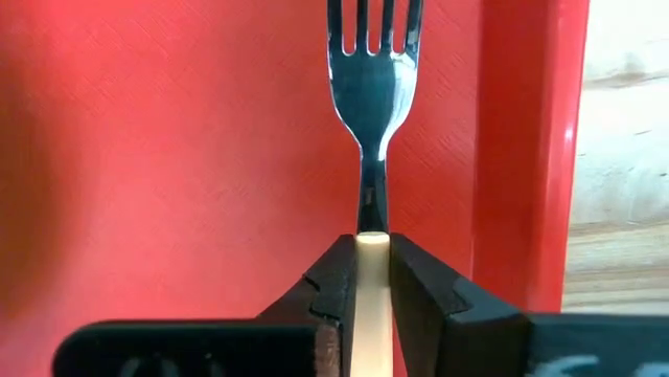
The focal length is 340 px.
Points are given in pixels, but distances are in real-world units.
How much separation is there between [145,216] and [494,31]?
15.1cm

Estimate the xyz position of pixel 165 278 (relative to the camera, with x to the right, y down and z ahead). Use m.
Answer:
(-0.077, 0.039, 0.148)

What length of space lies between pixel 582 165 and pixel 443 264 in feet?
0.240

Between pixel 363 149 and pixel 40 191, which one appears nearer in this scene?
pixel 363 149

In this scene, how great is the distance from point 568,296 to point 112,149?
0.623 ft

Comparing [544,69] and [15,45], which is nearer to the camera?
[544,69]

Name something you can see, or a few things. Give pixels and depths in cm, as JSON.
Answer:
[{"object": "fork", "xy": [373, 72], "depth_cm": 9.9}]

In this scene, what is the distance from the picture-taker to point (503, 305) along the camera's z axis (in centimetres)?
6.2

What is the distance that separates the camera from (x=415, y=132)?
121 mm

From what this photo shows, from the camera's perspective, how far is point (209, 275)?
14.4cm

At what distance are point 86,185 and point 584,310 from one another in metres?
0.209

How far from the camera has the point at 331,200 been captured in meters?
0.130

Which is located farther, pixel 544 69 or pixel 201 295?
pixel 201 295

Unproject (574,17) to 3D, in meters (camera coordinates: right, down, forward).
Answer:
(0.066, -0.049, 0.095)

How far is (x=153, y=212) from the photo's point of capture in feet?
0.469

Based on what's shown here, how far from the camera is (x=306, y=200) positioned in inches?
5.18

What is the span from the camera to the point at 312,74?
12.3cm

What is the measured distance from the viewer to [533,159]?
0.333ft
